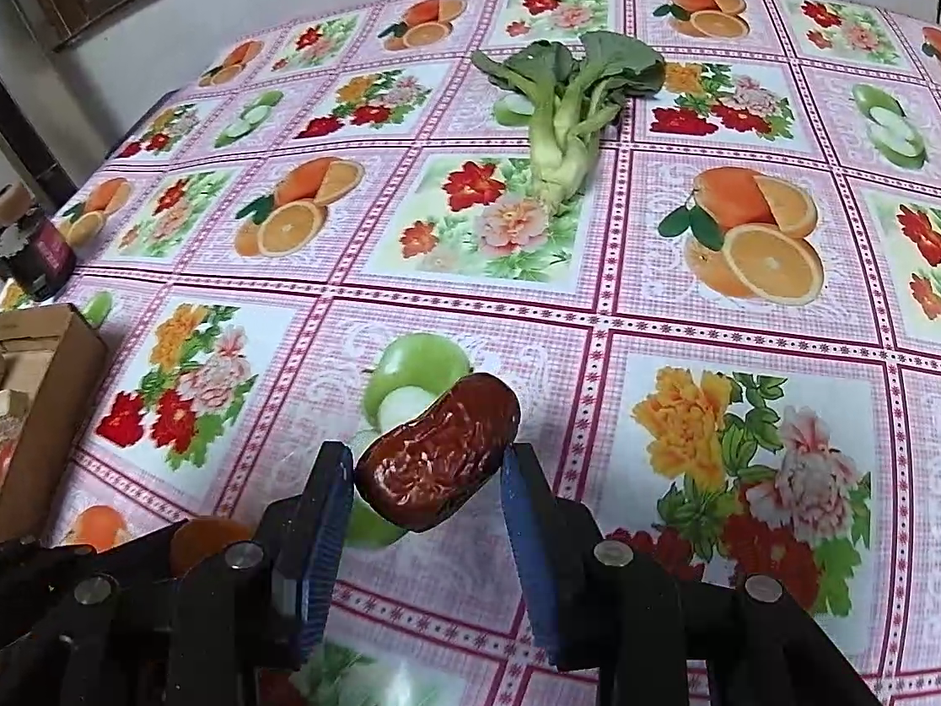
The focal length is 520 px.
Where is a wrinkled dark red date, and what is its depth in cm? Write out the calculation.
Position in the image: (426, 467)
Edges: (372, 507), (518, 401)
Apparent size = √((518 − 372)² + (507 − 401)²) = 180 px
Physical size ≈ 4.4 cm
Depth = focal length × physical size / apparent size = 520 × 4.4 / 180 = 12.7 cm
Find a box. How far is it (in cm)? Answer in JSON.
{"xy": [56, 353], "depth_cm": 22.7}
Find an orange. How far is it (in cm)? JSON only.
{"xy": [777, 266], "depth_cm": 18.2}
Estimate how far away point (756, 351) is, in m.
0.164
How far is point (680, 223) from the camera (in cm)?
21.0
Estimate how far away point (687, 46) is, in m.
0.297
